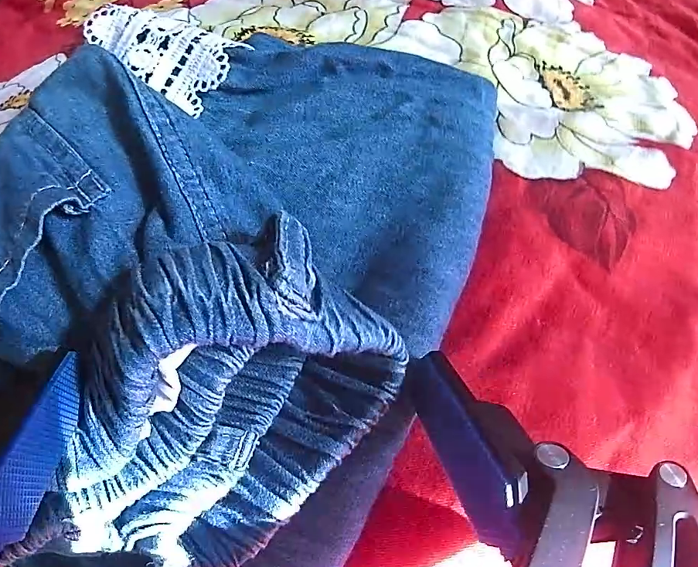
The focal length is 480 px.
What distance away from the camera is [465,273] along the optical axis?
0.139 meters

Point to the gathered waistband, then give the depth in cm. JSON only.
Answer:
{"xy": [241, 420], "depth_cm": 10.1}

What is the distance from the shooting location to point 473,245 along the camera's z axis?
0.141 metres

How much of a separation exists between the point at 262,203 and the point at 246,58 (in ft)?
0.223

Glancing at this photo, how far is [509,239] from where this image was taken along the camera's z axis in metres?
0.151

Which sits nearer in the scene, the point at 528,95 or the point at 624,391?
the point at 624,391

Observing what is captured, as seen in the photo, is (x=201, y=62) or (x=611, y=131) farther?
(x=611, y=131)

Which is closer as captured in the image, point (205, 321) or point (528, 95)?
point (205, 321)

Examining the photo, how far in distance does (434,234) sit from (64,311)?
0.108 metres

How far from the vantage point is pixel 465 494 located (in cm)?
8.7

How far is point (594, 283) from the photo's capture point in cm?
14.3

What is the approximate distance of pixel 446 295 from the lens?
0.434ft

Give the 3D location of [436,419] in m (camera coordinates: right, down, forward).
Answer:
(0.020, 0.030, 0.102)

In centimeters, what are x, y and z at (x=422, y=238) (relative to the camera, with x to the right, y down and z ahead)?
(2.2, -1.3, 13.9)

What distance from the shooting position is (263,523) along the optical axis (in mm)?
98

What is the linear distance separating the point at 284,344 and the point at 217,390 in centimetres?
1.8

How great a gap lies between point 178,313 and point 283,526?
0.189 ft

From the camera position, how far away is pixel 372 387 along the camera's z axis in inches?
4.32
